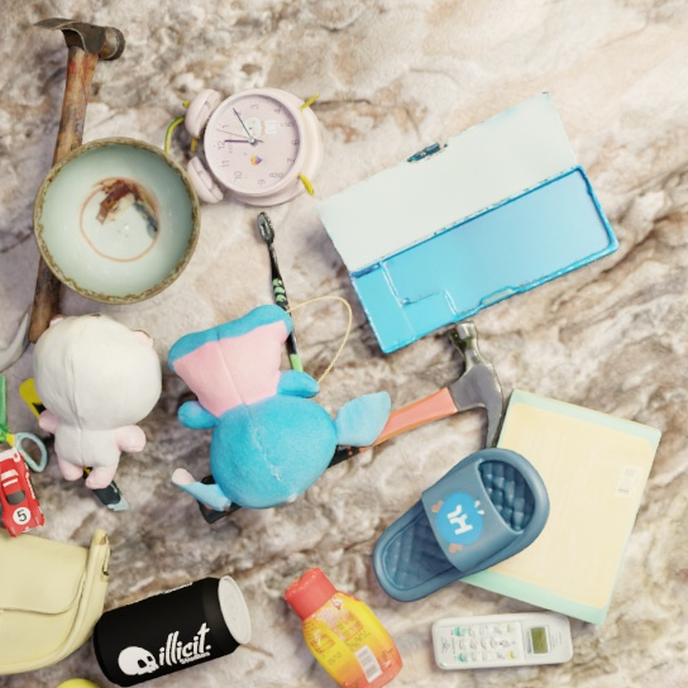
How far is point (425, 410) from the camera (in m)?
1.143
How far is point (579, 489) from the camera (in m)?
1.089
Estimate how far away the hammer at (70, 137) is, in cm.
117.2
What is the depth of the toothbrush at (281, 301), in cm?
116.9
